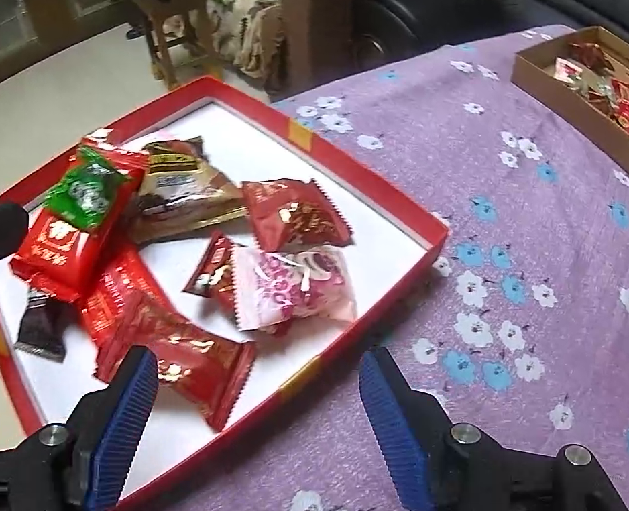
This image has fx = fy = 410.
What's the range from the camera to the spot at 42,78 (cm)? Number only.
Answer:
201
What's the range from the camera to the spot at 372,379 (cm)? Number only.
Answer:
11
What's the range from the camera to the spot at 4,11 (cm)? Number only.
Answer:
179
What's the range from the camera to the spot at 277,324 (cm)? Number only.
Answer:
22
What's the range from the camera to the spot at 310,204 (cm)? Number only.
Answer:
25
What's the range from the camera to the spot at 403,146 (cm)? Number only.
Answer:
34
